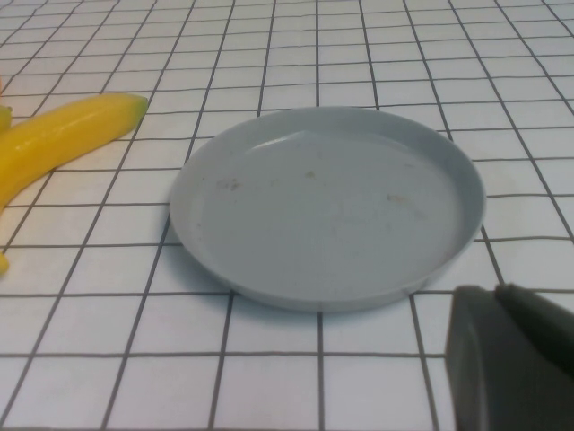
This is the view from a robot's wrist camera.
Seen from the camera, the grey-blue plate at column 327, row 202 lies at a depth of 347 mm.
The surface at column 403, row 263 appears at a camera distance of 303 mm.
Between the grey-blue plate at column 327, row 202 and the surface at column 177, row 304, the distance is 116 mm.
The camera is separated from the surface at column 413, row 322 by 275 mm.
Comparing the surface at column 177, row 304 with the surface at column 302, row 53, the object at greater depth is the surface at column 302, row 53.
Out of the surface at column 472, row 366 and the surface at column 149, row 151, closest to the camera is the surface at column 472, row 366.
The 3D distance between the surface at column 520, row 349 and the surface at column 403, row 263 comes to 218 mm.
